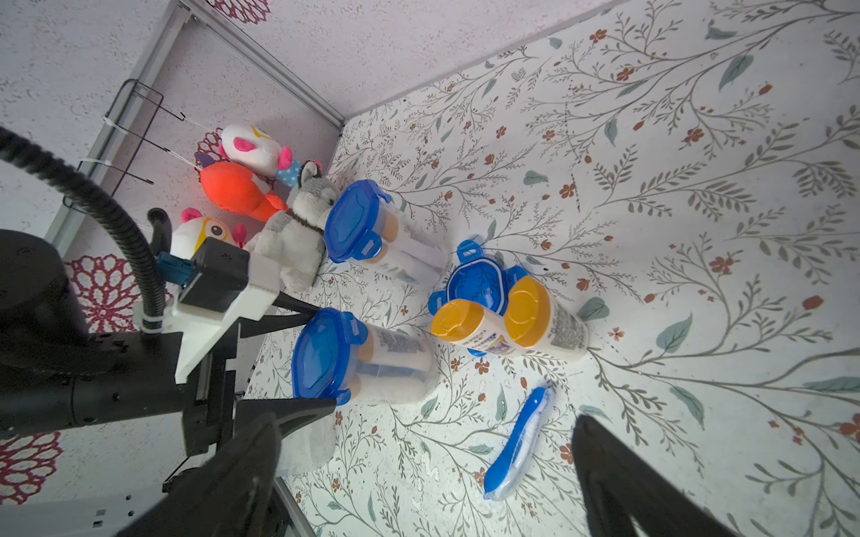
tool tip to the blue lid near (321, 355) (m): 0.205
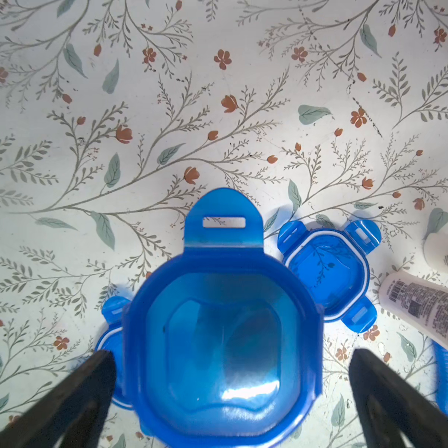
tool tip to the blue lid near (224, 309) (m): 0.020
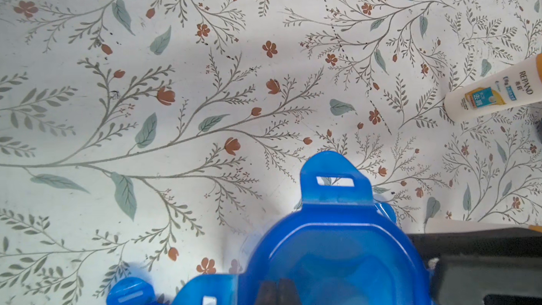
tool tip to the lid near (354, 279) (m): 0.030
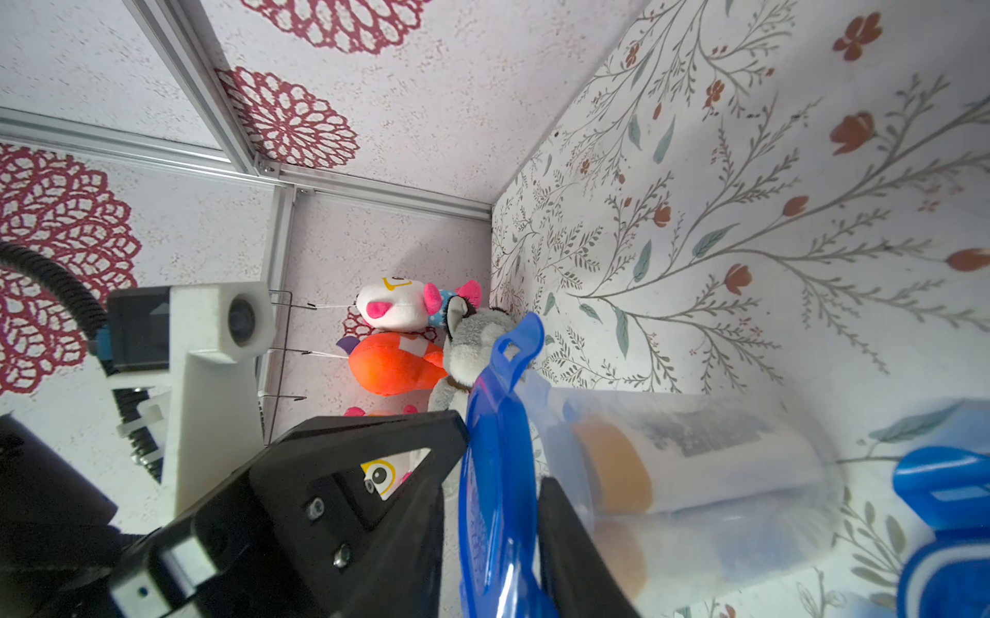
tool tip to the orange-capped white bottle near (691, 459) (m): 0.077
